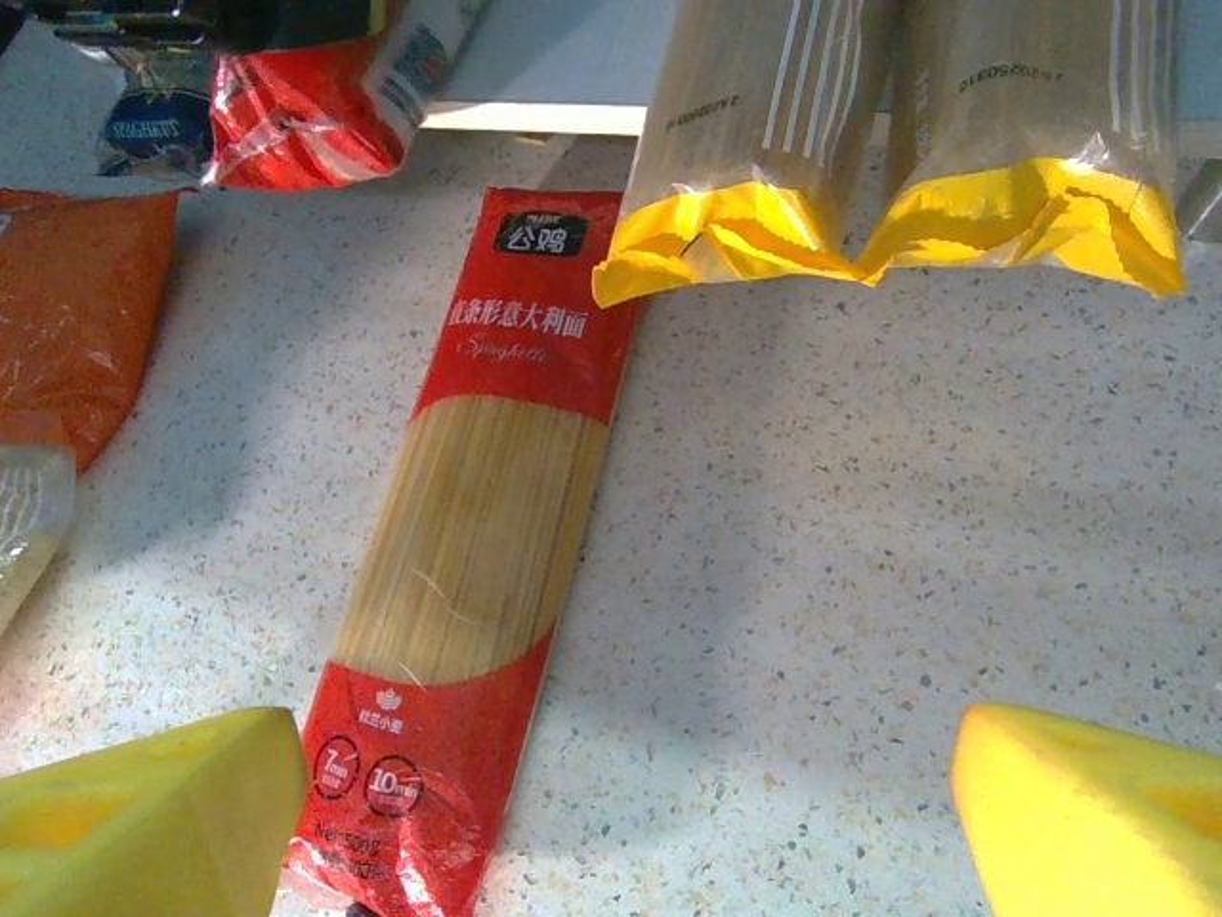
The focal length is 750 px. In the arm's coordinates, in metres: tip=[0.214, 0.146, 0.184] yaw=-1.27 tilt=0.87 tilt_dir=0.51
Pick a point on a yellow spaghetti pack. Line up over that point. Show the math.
Yellow spaghetti pack: at (1033, 128)
Where the gripper would land: (752, 757)
Gap right in the image ≈ 0.092 m
Gap up in the image ≈ 0.145 m
Image right, in the arm's axes = (cos(yaw), sin(yaw)) = (cos(-1.27), sin(-1.27)) = (0.296, -0.955)
Image up, in the arm's axes = (-sin(yaw), cos(yaw)) = (0.955, 0.296)
Move = gap right × image right + gap up × image up = 0.092 × (0.296, -0.955) + 0.145 × (0.955, 0.296) = (0.166, -0.045) m
New position = tip + move = (0.214, 0.146) + (0.166, -0.045) = (0.380, 0.101) m
Length of the move = √(0.166² + (-0.045)²) = 0.172 m
Already lined up (within 0.02 m)? 0.172 ≥ 0.02, so no
